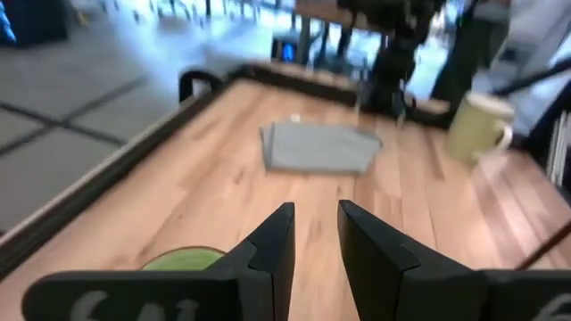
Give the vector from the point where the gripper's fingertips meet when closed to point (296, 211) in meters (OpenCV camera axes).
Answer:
(0.001, 0.049, 0.301)

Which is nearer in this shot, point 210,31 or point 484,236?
point 484,236

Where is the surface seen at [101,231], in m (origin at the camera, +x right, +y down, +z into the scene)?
(-0.217, 0.079, 0.332)

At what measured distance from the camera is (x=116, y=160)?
41.5 cm

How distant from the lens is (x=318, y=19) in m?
2.14

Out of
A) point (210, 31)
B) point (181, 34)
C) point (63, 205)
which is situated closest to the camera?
point (63, 205)

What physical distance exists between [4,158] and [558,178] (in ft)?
7.32

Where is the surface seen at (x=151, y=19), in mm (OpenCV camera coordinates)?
(-1840, -1936, 3841)

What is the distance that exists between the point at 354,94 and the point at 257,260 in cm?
73.2

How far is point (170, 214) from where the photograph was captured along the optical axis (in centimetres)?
36.9

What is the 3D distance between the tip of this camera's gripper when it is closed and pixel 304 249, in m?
0.27

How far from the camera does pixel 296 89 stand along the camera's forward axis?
75.1 cm

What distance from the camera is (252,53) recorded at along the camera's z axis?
3.41 m

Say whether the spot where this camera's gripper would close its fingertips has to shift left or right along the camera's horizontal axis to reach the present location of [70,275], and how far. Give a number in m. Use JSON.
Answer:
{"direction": "left", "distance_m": 0.037}

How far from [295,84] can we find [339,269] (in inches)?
20.81

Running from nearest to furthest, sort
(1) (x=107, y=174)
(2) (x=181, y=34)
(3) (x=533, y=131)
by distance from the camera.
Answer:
(1) (x=107, y=174)
(3) (x=533, y=131)
(2) (x=181, y=34)

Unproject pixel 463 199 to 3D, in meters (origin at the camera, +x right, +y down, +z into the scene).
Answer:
(0.304, 0.062, 0.499)

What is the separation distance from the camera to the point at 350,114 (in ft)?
2.27

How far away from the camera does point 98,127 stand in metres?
1.83

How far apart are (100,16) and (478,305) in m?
4.60

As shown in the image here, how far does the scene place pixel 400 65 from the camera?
24.84 inches

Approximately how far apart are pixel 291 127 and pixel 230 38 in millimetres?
3627

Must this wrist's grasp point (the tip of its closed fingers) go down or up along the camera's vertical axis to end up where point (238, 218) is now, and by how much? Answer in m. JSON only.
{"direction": "down", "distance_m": 0.053}

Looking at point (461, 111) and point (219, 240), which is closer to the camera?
point (219, 240)

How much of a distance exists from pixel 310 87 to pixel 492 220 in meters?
0.49

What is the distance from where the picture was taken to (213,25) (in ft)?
13.48

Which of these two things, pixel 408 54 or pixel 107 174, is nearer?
pixel 107 174
